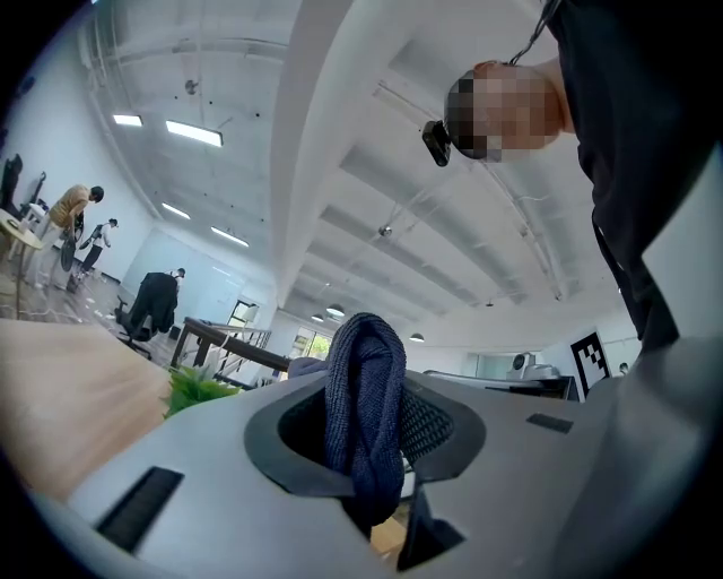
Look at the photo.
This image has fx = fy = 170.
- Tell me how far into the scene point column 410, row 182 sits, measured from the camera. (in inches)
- 88 in
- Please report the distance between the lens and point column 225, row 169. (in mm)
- 2453 mm
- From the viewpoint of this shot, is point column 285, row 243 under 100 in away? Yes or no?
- yes
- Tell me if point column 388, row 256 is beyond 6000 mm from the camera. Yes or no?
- no
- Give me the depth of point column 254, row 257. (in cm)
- 451 cm
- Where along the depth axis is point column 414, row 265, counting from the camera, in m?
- 3.76 m
